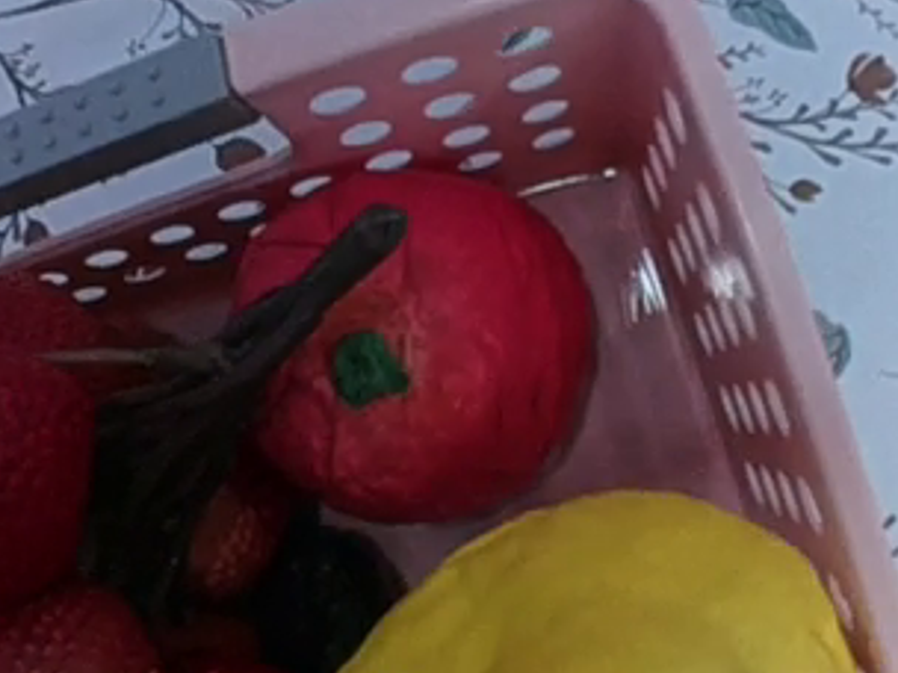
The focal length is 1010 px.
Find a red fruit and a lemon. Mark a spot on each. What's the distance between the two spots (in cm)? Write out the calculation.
Red fruit: pixel (429, 402), depth ≈ 14.6 cm
Lemon: pixel (601, 653), depth ≈ 8.3 cm
Difference in the image plane ≈ 2.7 cm
Depth difference = 14.6 - 8.3 = 6.3 cm
Distance = √(difference in the image plane² + depth difference²) = √(2.7² + 6.3²) = 6.9 cm
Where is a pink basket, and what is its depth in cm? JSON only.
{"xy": [542, 60], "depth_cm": 15.7}
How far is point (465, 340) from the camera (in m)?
0.148
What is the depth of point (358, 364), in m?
0.144
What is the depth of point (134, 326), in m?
0.212
